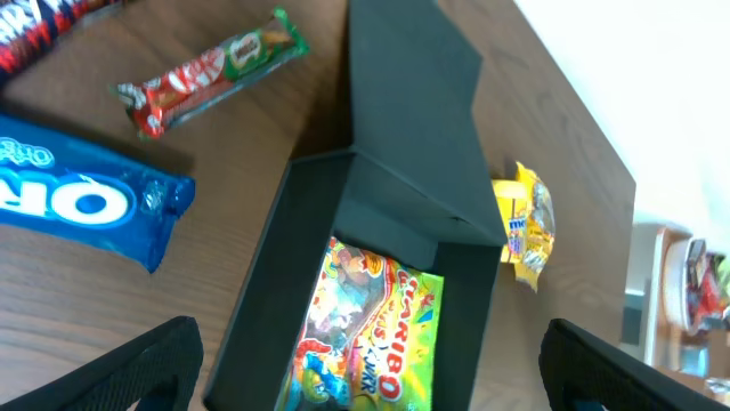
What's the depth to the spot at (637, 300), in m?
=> about 1.031 metres
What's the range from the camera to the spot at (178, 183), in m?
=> about 0.211 metres
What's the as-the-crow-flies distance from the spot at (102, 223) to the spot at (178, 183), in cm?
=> about 4.3 centimetres
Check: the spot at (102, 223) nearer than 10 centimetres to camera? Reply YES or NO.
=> NO
